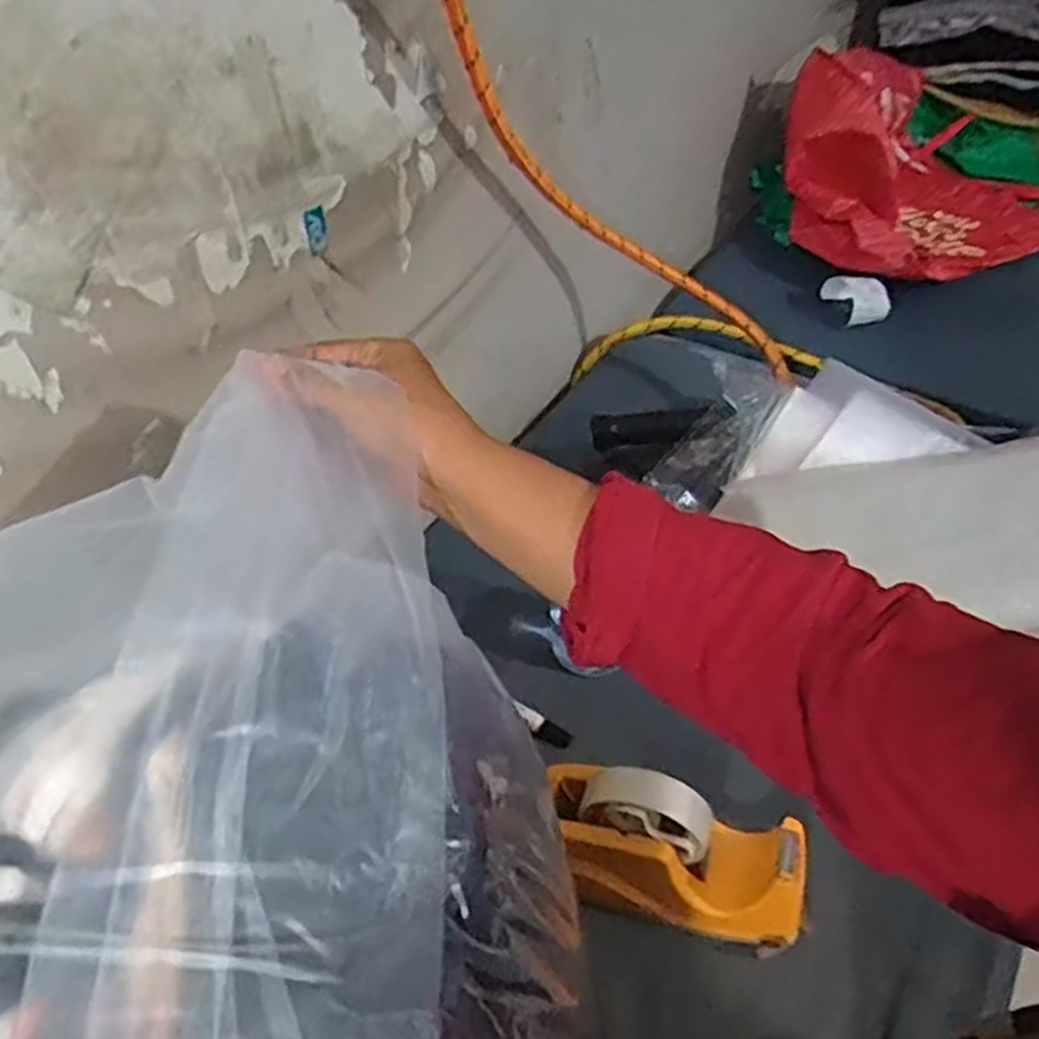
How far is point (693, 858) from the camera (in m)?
0.543
